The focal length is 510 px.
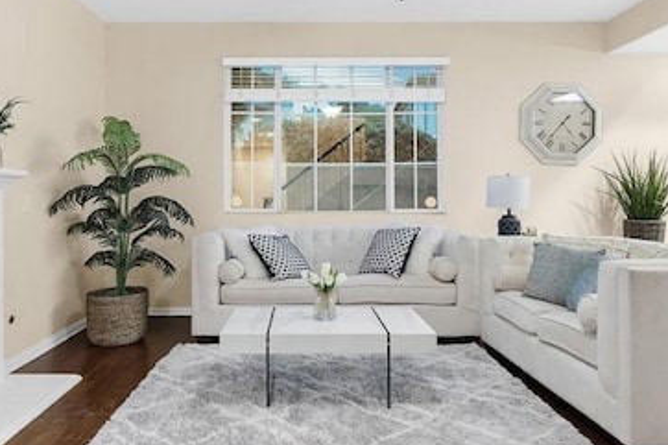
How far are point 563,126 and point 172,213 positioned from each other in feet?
12.4

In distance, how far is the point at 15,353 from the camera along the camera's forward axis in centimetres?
328

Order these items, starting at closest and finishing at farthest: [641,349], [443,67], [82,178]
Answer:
1. [641,349]
2. [82,178]
3. [443,67]

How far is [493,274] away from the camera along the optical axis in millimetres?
3844

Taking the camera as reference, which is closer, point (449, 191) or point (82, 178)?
point (82, 178)

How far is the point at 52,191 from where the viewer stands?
3.74 metres

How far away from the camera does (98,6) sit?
425 centimetres

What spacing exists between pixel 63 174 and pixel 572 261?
146 inches

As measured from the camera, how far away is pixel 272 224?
4945 millimetres

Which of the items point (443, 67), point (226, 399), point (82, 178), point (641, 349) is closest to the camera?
point (641, 349)

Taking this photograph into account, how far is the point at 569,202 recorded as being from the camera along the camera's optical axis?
5.17m

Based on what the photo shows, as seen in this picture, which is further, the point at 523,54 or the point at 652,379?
the point at 523,54

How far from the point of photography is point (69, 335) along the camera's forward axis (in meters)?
4.02

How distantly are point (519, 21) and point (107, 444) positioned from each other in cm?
489

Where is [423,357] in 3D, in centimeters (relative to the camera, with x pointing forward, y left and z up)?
(355, -58, -89)

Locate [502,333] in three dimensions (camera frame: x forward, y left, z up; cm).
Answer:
(360, -111, -73)

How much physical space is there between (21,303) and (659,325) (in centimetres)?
364

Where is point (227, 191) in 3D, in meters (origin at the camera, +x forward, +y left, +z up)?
(4.93, 1.06, 0.31)

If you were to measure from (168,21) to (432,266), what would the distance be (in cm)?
331

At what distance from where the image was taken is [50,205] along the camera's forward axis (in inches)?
145

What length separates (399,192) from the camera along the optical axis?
5159mm

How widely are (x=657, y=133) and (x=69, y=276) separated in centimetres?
556

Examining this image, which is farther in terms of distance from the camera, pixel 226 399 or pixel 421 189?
pixel 421 189
